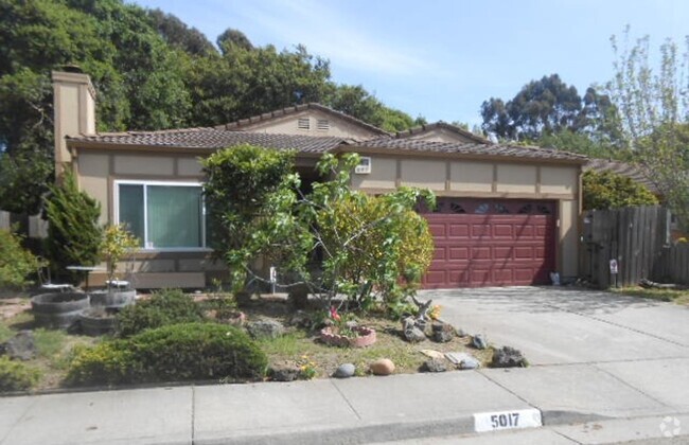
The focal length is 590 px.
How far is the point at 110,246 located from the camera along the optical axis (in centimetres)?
1003

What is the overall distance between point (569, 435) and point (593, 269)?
9944 mm

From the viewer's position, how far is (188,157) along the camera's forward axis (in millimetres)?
12820

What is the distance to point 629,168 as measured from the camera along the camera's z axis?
22.5 m

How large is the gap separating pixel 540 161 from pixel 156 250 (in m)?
9.38

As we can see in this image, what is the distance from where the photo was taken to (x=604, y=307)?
11227 millimetres

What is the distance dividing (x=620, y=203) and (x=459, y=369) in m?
11.8

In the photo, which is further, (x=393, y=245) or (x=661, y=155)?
(x=661, y=155)

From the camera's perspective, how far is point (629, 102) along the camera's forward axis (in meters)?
13.9

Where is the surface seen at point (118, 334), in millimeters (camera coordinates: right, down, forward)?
(-2907, 1437, 7527)

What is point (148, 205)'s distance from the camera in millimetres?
12562

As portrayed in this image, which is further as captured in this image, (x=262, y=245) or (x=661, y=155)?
(x=661, y=155)

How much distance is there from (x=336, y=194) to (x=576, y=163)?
27.9ft

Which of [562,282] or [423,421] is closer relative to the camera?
[423,421]

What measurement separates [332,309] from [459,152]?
6.71m

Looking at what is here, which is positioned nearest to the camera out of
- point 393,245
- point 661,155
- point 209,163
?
point 393,245

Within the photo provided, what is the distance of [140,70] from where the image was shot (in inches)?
947

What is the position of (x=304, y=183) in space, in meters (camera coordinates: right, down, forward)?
(-1.03, -1.00, 15.20)

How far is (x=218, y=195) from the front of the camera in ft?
33.6

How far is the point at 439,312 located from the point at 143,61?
19404 mm

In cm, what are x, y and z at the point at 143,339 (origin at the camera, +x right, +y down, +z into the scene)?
(-220, 128, 642)

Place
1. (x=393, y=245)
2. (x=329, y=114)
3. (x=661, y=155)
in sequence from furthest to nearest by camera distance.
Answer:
(x=329, y=114) → (x=661, y=155) → (x=393, y=245)

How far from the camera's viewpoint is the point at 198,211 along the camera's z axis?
1291 centimetres
